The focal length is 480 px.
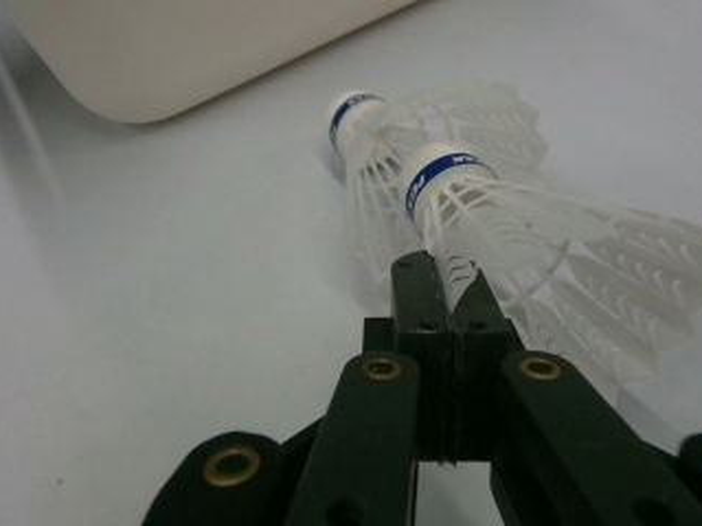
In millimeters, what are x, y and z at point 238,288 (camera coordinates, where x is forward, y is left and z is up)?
(162, 37, -8)

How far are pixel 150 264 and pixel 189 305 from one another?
2.6cm

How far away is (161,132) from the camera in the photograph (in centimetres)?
21.6

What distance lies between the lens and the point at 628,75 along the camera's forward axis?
0.194m

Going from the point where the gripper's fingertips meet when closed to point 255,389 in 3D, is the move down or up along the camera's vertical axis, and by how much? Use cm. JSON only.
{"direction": "down", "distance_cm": 3.0}

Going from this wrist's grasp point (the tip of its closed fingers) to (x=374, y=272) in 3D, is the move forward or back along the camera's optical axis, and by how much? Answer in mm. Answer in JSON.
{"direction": "forward", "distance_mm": 41}

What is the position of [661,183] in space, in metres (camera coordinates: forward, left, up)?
(0.159, -0.110, 0.028)

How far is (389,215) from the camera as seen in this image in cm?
14.9

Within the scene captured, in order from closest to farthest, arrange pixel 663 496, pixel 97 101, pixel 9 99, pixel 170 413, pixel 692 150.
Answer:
pixel 663 496
pixel 170 413
pixel 692 150
pixel 97 101
pixel 9 99

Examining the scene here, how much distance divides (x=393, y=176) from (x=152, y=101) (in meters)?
0.117

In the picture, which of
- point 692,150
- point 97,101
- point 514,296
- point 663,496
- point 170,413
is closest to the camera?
point 663,496

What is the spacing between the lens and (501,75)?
0.206 m

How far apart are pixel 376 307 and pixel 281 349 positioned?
3.1 centimetres

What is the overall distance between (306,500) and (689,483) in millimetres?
44

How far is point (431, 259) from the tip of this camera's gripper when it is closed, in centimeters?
1.0

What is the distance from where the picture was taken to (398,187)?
0.141m

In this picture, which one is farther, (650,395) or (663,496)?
(650,395)

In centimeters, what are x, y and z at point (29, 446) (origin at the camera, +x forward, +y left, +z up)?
(14.1, 9.0, -5.1)

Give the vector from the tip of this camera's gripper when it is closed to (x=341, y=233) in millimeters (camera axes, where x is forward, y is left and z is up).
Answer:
(57, 21, 17)

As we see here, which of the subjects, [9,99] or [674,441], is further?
[9,99]

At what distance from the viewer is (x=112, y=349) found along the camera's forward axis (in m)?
0.155

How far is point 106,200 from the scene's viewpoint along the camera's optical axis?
196mm

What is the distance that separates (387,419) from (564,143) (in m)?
0.155

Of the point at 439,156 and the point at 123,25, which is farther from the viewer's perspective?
the point at 123,25

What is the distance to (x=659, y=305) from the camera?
0.331 ft

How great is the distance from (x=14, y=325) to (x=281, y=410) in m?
0.099

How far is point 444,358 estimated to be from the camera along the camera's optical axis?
0.254 feet
